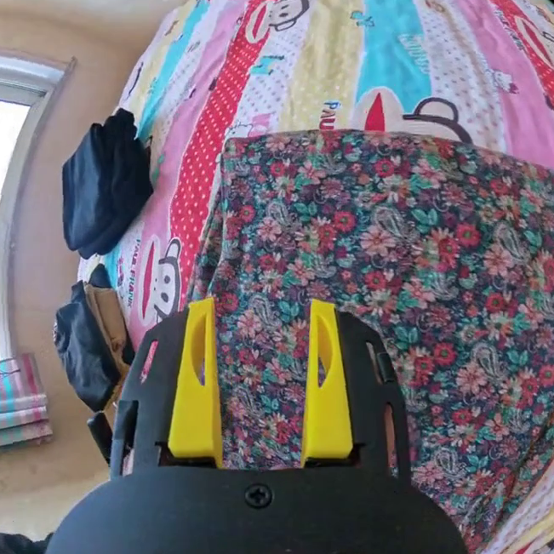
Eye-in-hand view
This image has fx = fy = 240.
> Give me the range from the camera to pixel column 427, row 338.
About 217 millimeters from the camera.
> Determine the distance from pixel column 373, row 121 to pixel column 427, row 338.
roughly 280 millimeters
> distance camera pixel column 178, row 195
Its depth is about 442 millimeters.
